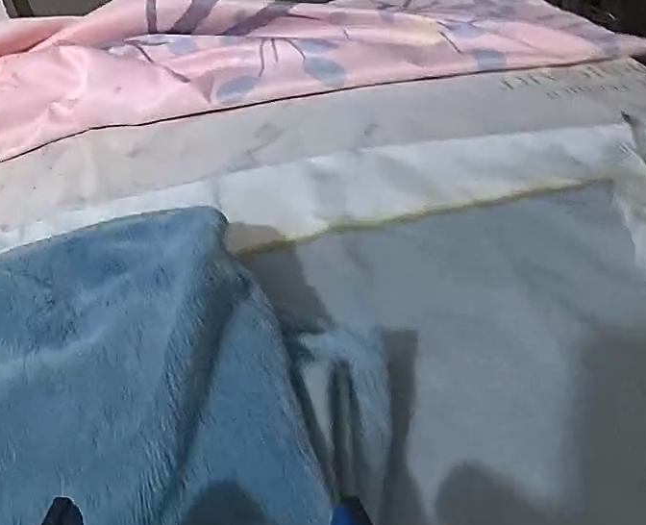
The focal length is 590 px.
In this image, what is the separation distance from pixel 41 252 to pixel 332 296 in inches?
5.40

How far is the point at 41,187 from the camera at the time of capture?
40.6cm

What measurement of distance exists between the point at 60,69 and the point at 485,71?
1.165 feet

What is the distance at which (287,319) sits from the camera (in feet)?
0.797

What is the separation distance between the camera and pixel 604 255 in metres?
0.258

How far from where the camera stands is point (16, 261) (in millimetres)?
257

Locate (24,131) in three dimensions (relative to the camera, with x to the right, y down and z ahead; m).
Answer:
(-0.256, -0.125, 0.469)

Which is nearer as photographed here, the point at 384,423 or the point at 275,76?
the point at 384,423

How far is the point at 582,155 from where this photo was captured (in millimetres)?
327

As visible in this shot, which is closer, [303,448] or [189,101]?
[303,448]

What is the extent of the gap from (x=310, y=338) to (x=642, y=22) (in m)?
0.571

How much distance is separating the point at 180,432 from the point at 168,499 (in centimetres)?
2.2

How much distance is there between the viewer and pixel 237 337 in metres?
0.191

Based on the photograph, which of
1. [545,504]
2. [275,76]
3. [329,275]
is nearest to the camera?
[545,504]

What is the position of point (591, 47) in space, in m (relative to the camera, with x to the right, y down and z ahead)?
(0.228, -0.183, 0.435)

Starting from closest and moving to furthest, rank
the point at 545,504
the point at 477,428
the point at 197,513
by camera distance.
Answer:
the point at 197,513
the point at 545,504
the point at 477,428

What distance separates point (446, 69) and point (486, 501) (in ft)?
1.132

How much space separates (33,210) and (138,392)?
0.260 metres

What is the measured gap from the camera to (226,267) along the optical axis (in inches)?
8.68

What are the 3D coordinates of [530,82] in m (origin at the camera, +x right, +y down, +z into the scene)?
(0.157, -0.137, 0.410)

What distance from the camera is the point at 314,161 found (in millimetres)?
351

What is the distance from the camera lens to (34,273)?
25.0cm

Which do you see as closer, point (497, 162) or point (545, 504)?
point (545, 504)
